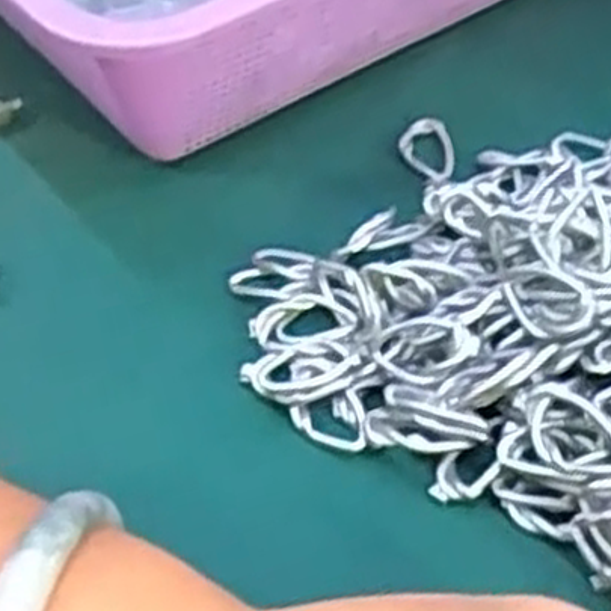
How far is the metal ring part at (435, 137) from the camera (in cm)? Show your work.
Endpoints: (429, 117), (429, 183)
Physical span ~ 2.4 cm
Span in pixels = 183 - 117 = 66 px
Focal length ~ 1170 px
Depth = focal length * physical span / span in pixels = 1170 * 2.4 / 66 = 42.5 cm
